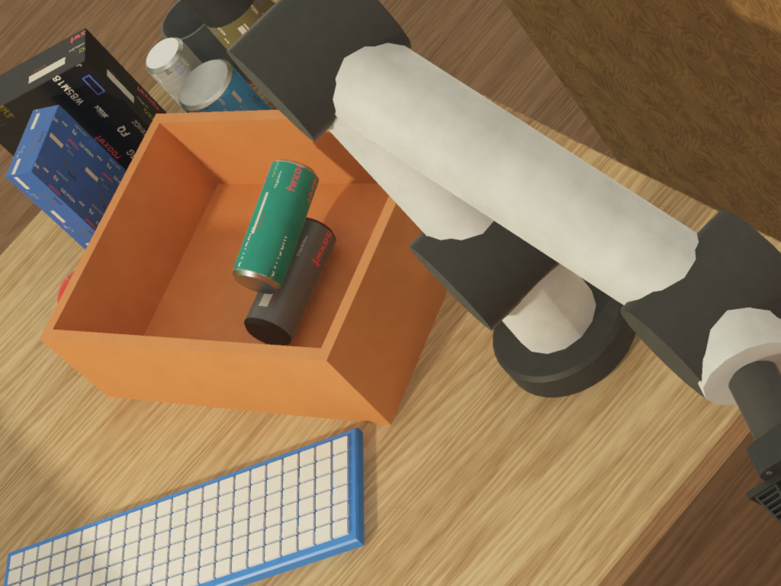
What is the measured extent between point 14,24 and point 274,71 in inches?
118.08

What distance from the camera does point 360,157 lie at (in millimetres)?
1597

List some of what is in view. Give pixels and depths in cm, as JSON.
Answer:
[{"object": "keyboard", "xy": [216, 527], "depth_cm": 185.5}, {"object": "can", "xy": [296, 289], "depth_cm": 195.2}]

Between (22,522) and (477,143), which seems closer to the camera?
(477,143)

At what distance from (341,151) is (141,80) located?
2.048 meters

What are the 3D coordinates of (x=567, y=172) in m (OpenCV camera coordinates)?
(0.142, -0.097, 1.508)

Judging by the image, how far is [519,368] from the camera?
173.7 cm

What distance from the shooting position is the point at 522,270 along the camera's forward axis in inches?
64.05

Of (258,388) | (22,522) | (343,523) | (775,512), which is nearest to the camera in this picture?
(775,512)

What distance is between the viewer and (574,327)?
5.607 ft

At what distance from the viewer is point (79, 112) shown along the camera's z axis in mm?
2180

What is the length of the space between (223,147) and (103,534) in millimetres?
458

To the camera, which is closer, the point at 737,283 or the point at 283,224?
the point at 737,283

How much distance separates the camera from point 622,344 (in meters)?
1.714

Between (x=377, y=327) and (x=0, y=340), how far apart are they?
626 millimetres

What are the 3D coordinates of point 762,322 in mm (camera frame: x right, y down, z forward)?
(289, 23, 1460)

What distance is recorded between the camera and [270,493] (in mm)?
1840

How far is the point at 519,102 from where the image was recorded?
3.315m
